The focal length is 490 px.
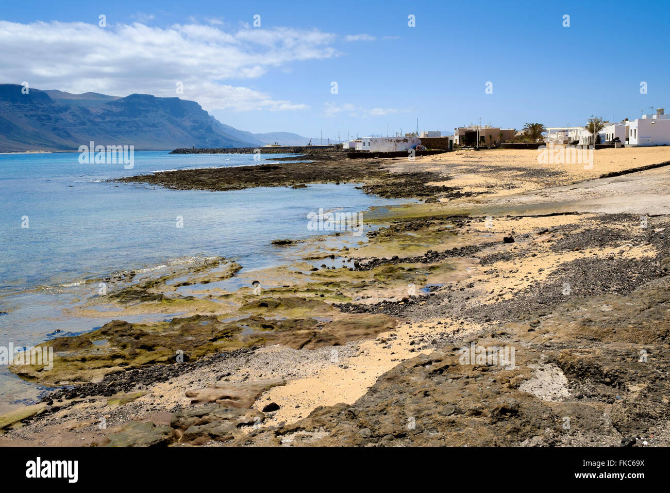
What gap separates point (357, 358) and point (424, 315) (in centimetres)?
274

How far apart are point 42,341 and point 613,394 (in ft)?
38.7

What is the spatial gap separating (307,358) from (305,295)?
4.55 m

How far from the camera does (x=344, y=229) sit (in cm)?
2548

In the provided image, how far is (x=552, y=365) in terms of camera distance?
22.2 feet

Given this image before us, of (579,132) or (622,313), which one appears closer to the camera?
(622,313)

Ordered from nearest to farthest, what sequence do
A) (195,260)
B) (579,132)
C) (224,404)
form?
(224,404)
(195,260)
(579,132)

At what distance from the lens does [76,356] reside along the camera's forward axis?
10492 mm

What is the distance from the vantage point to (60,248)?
78.1ft

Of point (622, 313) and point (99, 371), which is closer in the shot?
point (622, 313)

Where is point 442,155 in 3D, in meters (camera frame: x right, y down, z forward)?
(16.10, -13.49, 72.69)

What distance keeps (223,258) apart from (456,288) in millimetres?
10300

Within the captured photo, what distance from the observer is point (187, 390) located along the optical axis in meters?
8.45

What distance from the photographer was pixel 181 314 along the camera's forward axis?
13.1m

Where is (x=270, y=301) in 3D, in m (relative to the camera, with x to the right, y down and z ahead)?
(-1.75, 1.51, 13.32)

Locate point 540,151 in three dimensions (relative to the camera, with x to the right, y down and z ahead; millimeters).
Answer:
(23734, -10961, 56188)

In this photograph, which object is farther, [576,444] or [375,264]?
[375,264]

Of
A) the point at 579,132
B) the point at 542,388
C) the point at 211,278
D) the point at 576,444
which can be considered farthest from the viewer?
the point at 579,132

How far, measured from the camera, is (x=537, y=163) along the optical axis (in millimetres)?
43906

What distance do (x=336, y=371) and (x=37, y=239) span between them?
2460 cm

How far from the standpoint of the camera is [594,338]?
7613mm

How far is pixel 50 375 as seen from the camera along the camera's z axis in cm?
970

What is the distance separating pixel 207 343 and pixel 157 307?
3.70 metres
